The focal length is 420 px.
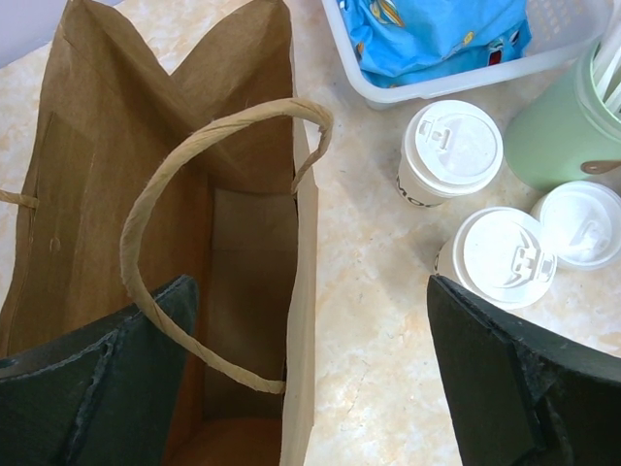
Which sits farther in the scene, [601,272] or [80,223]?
[601,272]

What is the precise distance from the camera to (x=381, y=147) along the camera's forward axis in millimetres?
492

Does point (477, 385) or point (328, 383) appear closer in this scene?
point (477, 385)

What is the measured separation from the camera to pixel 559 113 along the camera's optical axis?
38.0cm

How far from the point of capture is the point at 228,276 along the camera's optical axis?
18.20 inches

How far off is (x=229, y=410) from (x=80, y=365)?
0.399 m

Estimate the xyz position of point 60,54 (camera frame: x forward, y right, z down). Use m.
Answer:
(0.179, -0.108, -0.077)

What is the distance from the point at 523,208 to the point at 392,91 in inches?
8.49

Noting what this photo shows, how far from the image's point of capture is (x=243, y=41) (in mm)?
190

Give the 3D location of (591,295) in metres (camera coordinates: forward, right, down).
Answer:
(0.460, 0.311, 0.069)

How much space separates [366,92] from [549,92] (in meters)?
0.178

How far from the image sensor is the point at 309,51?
1.688 ft

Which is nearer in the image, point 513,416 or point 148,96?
point 513,416

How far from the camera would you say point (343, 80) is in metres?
0.507

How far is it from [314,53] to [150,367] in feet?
1.580

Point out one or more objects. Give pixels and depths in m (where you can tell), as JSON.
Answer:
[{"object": "brown paper bag", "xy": [183, 175]}, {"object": "loose white lid", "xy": [583, 223], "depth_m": 0.440}]

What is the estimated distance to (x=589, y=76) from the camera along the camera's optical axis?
0.339 m

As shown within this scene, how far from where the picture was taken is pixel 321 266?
0.467m
